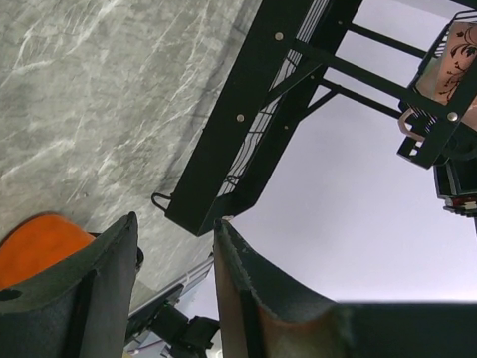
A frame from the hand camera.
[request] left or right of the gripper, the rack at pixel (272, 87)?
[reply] right
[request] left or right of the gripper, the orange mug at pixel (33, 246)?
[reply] left
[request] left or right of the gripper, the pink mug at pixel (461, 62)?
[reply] right
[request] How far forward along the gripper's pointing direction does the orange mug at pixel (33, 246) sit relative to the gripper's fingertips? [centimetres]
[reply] approx. 6.5 cm
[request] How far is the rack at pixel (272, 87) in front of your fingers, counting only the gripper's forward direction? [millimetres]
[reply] approx. 289 mm
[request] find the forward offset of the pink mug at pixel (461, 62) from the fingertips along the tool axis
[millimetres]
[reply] approx. 243 mm
